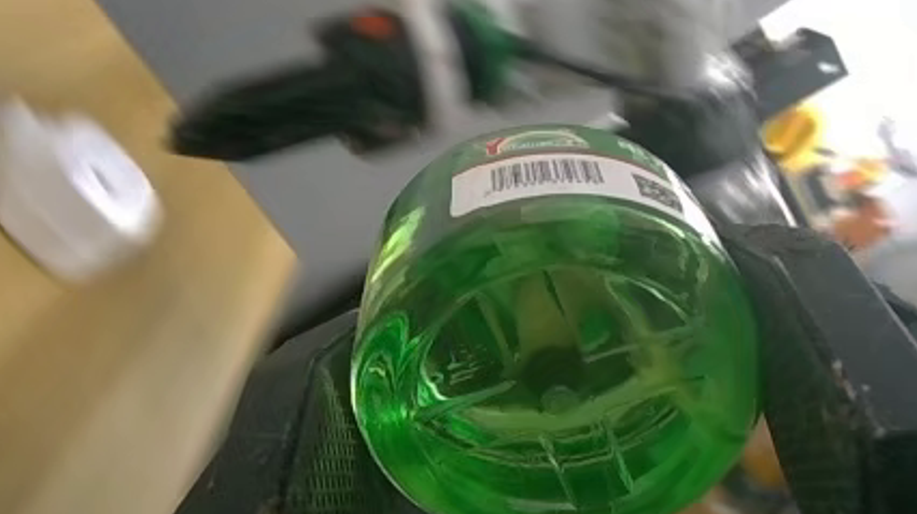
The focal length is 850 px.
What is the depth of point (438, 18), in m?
0.314
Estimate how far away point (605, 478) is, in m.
0.095
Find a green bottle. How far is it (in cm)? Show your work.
Position in the image: (556, 377)
Opposite edges: (358, 334), (754, 334)
Size in pixels = 754 - 358 = 396 px
Physical size ≈ 4.0 cm
Depth = focal length × physical size / size in pixels = 850 × 4.0 / 396 = 8.6 cm
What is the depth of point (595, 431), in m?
0.093
